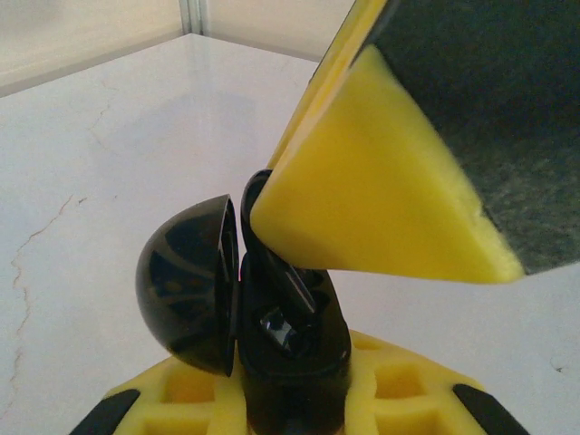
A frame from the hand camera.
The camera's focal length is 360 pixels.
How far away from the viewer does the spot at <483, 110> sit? 37 mm.
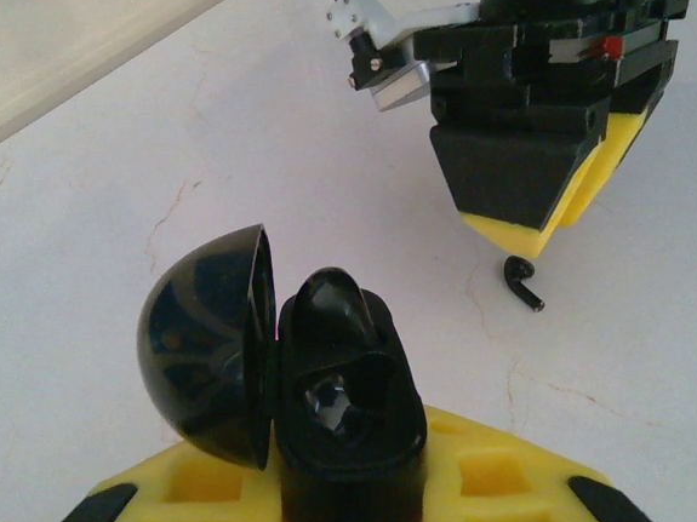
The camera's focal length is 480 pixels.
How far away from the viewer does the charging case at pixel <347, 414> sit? 69 mm.
